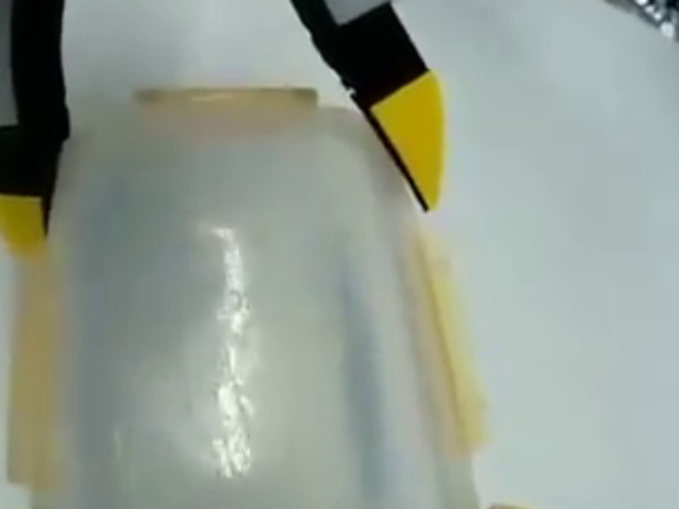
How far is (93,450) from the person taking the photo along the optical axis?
0.128 metres

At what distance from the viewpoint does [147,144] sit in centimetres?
18.5

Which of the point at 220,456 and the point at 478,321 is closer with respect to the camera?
the point at 220,456

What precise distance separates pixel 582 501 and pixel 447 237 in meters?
0.149

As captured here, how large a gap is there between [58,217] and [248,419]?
108 millimetres

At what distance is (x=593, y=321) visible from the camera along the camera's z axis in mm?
236

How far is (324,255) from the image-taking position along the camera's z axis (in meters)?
0.177

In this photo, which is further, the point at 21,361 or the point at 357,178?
the point at 357,178

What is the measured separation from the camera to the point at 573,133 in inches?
12.72

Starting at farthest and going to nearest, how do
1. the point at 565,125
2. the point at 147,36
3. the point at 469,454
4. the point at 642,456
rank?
the point at 565,125 > the point at 147,36 > the point at 642,456 > the point at 469,454

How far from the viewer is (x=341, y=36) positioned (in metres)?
0.112

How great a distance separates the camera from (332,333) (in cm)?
16.3

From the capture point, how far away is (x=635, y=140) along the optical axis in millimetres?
358

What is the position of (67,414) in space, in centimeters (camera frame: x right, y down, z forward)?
(-9.2, 5.5, 13.3)

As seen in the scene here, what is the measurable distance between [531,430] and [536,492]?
2.9 centimetres

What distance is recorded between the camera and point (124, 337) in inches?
5.77

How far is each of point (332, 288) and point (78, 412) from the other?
0.332ft

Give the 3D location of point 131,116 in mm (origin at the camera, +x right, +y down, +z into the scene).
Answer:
(-94, -66, 196)

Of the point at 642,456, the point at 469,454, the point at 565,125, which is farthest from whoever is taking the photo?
the point at 565,125

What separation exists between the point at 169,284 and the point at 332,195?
0.245 feet

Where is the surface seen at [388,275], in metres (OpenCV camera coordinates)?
(0.019, 0.008, 0.181)

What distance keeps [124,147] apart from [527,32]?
0.392m

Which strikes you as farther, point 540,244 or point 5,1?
point 540,244
